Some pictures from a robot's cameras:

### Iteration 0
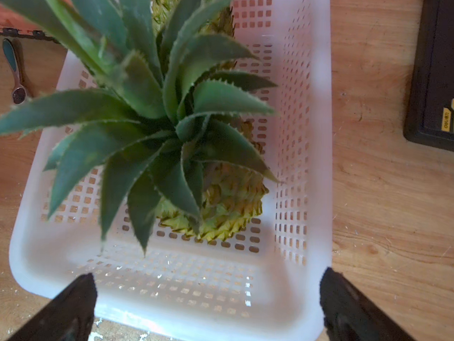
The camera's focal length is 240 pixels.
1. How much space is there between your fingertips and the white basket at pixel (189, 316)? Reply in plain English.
The white basket at pixel (189, 316) is 9.8 cm away.

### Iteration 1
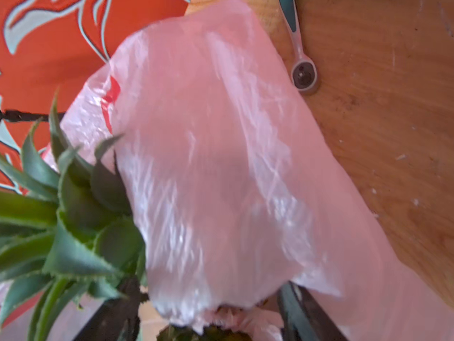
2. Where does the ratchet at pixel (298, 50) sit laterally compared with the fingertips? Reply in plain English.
Probably 9.6 cm to the right.

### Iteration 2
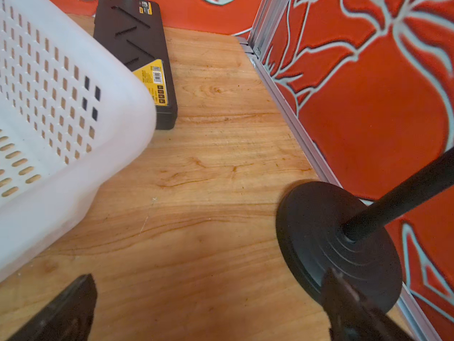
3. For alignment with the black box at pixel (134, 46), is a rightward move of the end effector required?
no
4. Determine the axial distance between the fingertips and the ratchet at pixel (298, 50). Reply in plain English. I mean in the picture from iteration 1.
Estimated 22.3 cm.
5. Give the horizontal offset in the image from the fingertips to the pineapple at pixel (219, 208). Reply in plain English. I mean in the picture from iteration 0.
For the pineapple at pixel (219, 208): 0.5 cm to the right.
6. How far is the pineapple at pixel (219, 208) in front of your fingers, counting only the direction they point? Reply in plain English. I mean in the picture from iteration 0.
Roughly 6.9 cm ahead of the tips.
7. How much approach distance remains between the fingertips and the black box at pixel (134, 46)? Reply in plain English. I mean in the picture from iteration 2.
Around 25.7 cm to go.
